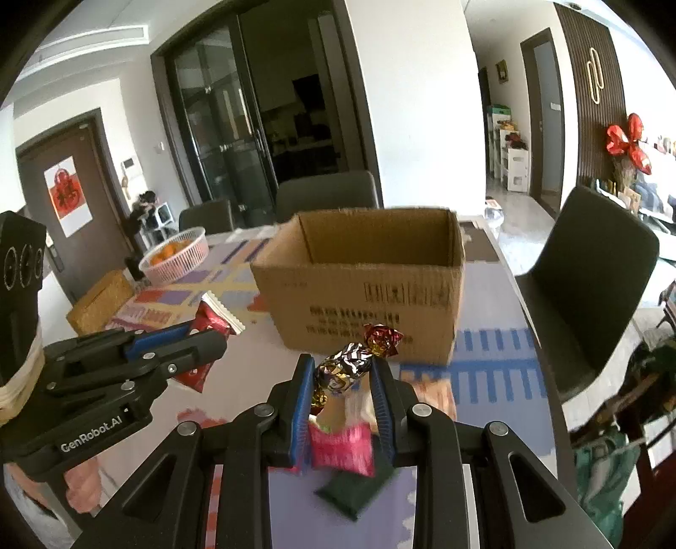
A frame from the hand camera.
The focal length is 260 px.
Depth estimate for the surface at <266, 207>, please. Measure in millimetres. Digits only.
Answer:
1817
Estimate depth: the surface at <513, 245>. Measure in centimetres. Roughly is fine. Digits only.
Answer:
177
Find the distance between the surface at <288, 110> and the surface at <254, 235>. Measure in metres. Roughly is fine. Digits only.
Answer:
3.29
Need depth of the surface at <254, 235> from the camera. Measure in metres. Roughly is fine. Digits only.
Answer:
0.79
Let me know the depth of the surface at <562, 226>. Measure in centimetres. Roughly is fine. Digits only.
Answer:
53
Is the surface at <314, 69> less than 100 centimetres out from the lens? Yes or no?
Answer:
No.
